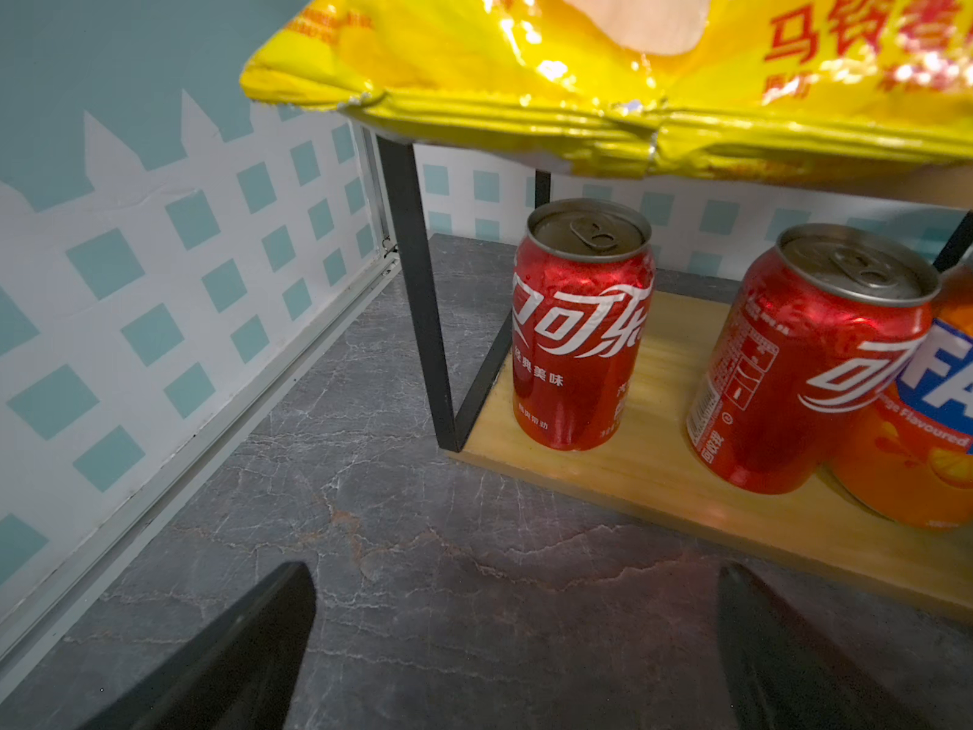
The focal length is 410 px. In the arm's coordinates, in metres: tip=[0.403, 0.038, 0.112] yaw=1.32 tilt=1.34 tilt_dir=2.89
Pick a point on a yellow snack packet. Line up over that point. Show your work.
Yellow snack packet: pixel (766, 90)
Where the gripper would land: (503, 713)
Error right in the picture ≈ 0.047 m
Error up in the picture ≈ 0.047 m
Picture right, in the arm's axes = (cos(yaw), sin(yaw)) = (cos(1.32), sin(1.32)) = (0.248, 0.969)
Picture up, in the arm's axes = (-sin(yaw), cos(yaw)) = (-0.969, 0.248)
Move = error right * picture right + error up * picture up = 0.047 * (0.248, 0.969) + 0.047 * (-0.969, 0.248) = (-0.034, 0.057) m
Goal = tip + move = (0.403, 0.038) + (-0.034, 0.057) = (0.369, 0.095) m
Distance to move = sqrt((-0.034)^2 + 0.057^2) = 0.066 m
Lined up before the move (within 0.02 m)? 0.066 >= 0.02, so no
